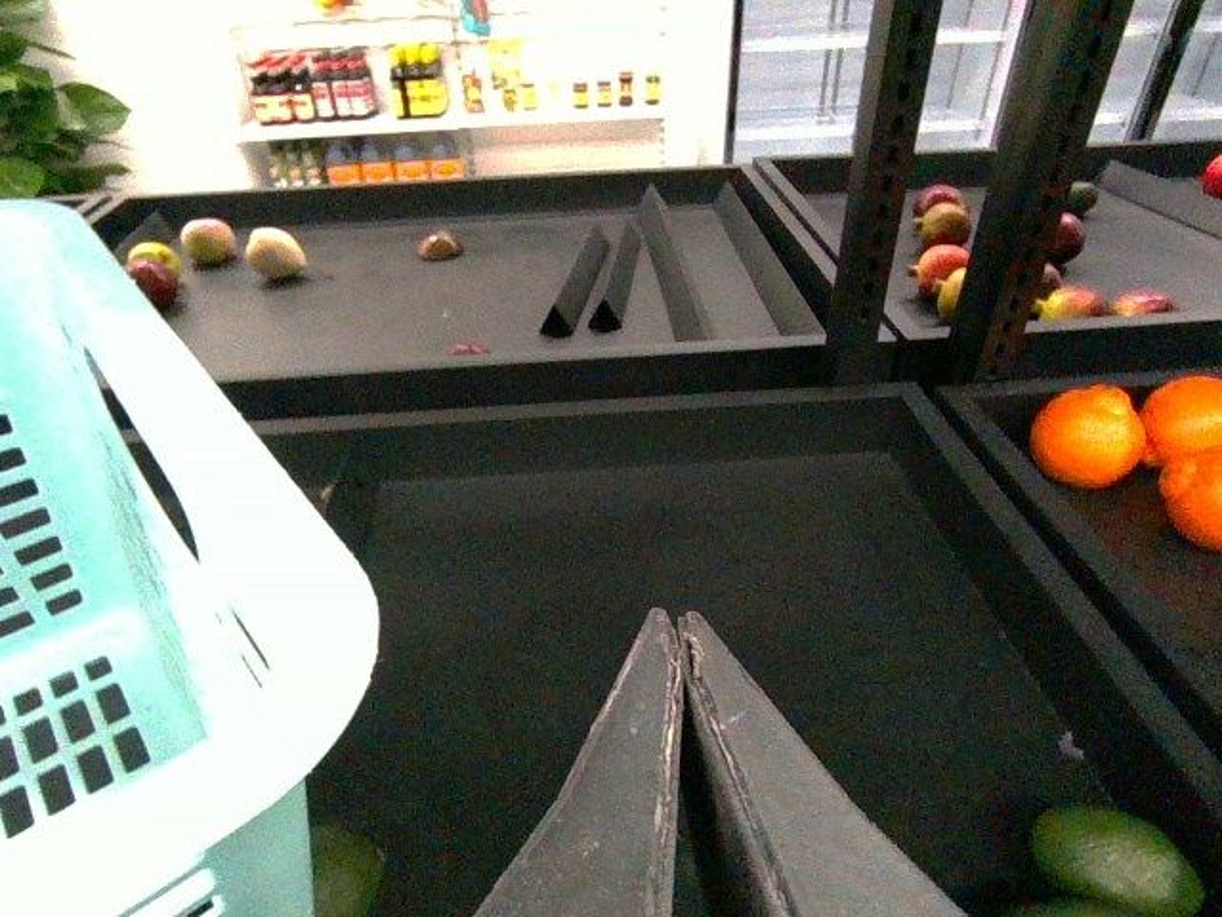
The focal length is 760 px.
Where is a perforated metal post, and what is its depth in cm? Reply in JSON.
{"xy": [881, 172], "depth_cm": 68.3}
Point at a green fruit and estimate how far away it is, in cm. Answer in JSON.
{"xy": [1117, 856], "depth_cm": 41.9}
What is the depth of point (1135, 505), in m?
0.728
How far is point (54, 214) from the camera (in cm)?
28.0
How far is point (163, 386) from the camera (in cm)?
19.9
